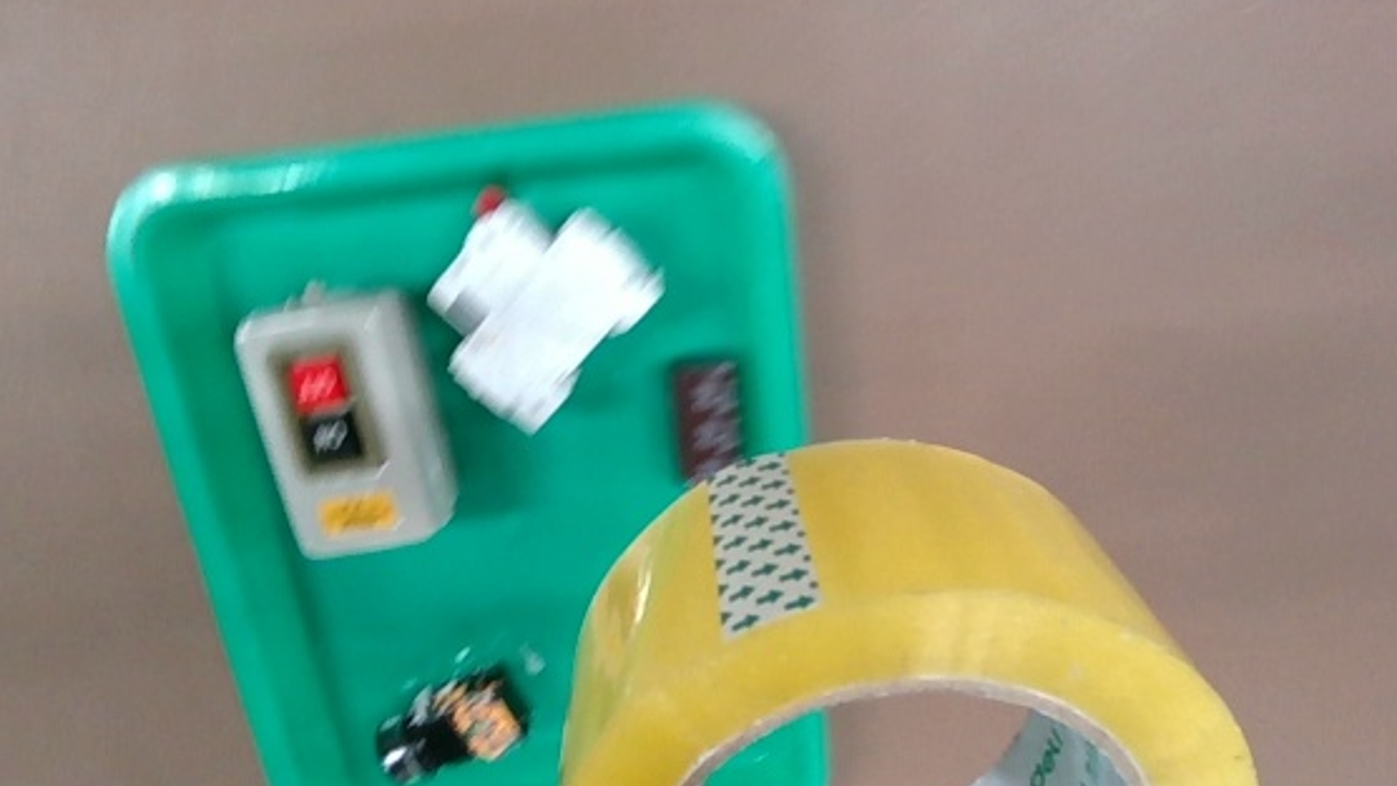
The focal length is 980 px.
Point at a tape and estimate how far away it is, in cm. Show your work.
Position in the image: (817, 576)
Opposite edges: (565, 735), (1244, 747)
Size in the image = sqrt((1244 - 565)^2 + (747 - 735)^2) = 679 px
Real size ≈ 9.6 cm
Distance from the camera = focal length * real size / size in the image = 980 * 9.6 / 679 = 13.9 cm
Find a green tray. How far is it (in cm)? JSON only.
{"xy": [337, 639], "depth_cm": 46.3}
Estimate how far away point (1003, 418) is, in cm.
42.0
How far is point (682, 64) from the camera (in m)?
0.370
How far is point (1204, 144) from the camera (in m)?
0.378
